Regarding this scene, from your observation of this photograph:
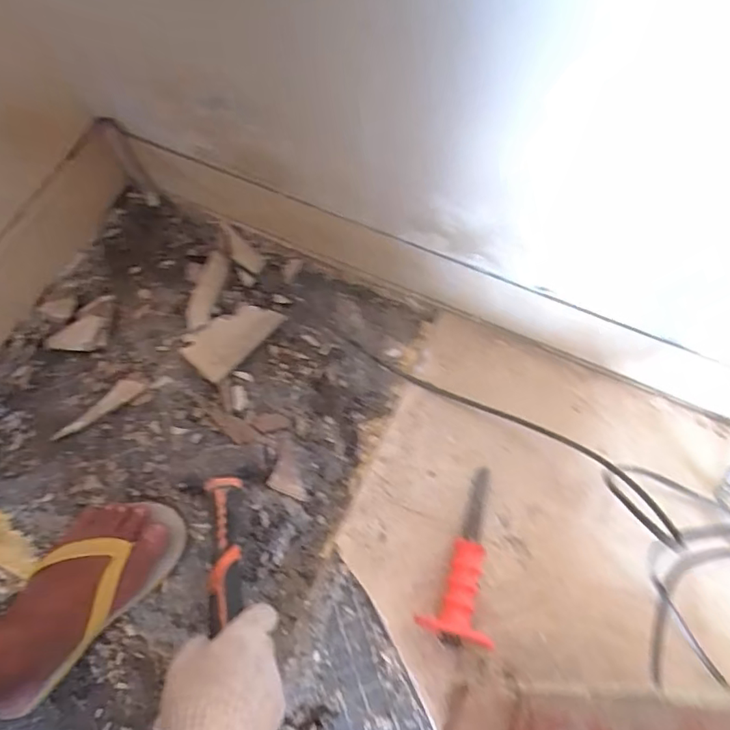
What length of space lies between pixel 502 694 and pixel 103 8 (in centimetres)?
70.2

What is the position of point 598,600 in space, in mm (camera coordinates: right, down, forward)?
(253, 255, 563)

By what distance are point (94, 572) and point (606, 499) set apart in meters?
0.563

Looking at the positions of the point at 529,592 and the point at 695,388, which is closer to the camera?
the point at 529,592

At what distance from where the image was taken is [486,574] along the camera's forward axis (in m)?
0.566

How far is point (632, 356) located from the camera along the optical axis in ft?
2.100

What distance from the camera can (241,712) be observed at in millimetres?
399

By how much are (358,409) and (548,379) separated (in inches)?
9.33

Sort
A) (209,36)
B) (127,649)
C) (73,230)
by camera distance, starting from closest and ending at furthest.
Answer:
(209,36) → (127,649) → (73,230)

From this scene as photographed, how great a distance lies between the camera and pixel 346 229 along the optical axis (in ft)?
1.987

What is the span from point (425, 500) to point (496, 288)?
10.08 inches

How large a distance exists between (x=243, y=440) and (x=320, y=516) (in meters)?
0.128

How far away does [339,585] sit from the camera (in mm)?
570

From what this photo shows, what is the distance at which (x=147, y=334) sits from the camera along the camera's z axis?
0.663m

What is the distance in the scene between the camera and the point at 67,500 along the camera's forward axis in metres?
0.594

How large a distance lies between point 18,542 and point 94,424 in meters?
0.148

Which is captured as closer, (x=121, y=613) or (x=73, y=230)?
(x=121, y=613)

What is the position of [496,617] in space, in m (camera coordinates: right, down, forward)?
(0.139, 0.266, 0.550)

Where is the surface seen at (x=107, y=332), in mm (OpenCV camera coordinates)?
(-325, -42, 657)

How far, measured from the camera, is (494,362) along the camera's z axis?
2.138 feet

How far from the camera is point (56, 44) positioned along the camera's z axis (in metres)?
0.507

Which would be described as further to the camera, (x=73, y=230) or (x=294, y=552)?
(x=73, y=230)

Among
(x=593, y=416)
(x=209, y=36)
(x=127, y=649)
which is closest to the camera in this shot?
(x=209, y=36)
